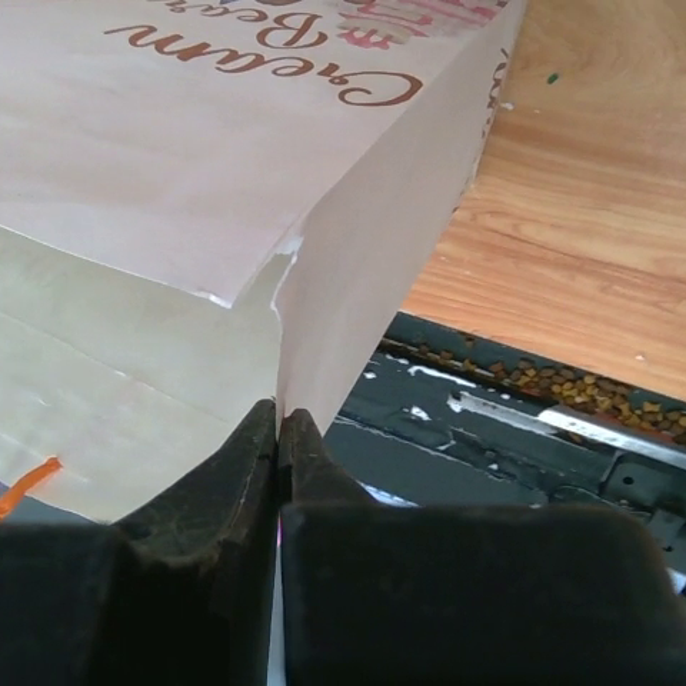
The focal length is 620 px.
| the white paper bag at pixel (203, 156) horizontal side vs hand | left |
| distance camera to the white paper bag | 14.1 cm |
